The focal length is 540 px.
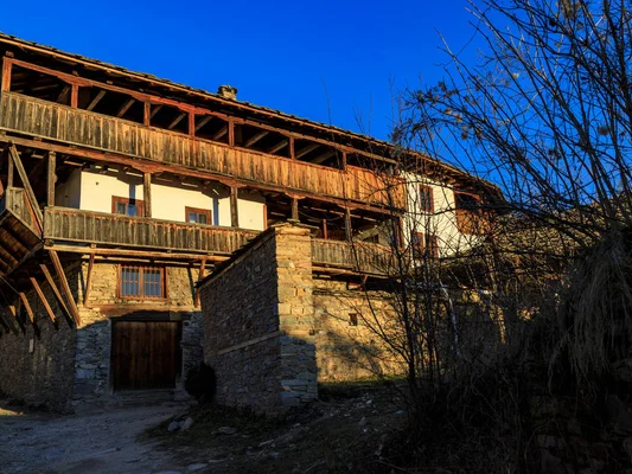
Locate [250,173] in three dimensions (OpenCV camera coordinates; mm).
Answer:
(-2019, -1962, 16520)

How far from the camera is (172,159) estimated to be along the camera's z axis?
1507cm

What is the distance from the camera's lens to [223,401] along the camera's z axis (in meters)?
10.2

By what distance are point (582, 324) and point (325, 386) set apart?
20.6 feet

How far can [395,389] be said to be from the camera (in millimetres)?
4795

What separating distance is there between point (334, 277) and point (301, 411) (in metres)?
9.04

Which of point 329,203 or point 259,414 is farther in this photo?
point 329,203

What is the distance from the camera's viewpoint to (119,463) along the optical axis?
740 cm

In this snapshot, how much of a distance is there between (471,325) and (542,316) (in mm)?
1023

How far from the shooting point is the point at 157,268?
50.6 ft

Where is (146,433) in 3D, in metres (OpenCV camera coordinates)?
(-3.19, 3.69, 10.01)

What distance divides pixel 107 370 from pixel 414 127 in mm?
12798

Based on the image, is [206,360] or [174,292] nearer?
[206,360]

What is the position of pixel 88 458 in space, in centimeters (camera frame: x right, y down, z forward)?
(-343, 333, 800)

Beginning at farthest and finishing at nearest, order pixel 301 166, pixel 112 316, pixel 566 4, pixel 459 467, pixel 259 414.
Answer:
pixel 301 166 > pixel 112 316 > pixel 259 414 > pixel 459 467 > pixel 566 4

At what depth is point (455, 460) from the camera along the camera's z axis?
3717 millimetres

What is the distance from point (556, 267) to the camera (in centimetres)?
350

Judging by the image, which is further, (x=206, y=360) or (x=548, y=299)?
(x=206, y=360)

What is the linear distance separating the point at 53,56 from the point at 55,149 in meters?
2.38

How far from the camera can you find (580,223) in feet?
10.4

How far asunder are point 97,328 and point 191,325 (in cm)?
256

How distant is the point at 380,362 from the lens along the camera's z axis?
39.1 feet

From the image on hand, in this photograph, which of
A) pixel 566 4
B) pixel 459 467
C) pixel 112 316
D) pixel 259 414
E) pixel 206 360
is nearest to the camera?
pixel 566 4
